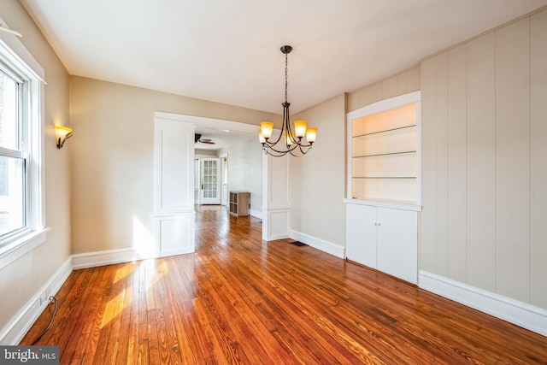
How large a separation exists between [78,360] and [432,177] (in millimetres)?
3863

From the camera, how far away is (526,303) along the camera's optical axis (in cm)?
210

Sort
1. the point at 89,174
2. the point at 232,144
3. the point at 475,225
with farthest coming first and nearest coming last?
the point at 232,144 → the point at 89,174 → the point at 475,225

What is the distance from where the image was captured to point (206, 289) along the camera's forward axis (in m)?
2.79

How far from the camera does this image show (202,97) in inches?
165

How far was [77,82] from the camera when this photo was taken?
334 cm

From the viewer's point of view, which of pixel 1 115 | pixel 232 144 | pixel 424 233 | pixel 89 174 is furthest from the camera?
pixel 232 144

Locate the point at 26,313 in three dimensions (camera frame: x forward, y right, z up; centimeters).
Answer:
(199, -216, -115)

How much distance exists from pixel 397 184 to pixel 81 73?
4973 millimetres

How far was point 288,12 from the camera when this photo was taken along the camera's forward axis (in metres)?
2.07

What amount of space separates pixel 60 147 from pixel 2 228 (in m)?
1.28

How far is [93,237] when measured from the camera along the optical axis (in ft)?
11.4

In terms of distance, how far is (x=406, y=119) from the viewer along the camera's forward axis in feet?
11.3

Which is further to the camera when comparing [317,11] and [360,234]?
[360,234]

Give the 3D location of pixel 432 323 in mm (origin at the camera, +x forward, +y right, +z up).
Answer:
(2162, 1507, -1341)

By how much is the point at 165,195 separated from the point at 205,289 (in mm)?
1908

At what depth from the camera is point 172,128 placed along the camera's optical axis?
13.1 ft

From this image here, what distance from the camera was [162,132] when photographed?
154 inches

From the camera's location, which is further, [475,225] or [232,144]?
[232,144]

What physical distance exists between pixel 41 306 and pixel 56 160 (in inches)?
64.0

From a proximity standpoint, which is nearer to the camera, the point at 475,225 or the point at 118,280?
the point at 475,225

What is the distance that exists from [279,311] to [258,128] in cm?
354

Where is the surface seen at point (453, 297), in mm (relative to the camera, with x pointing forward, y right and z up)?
(2582, 2043, -1310)
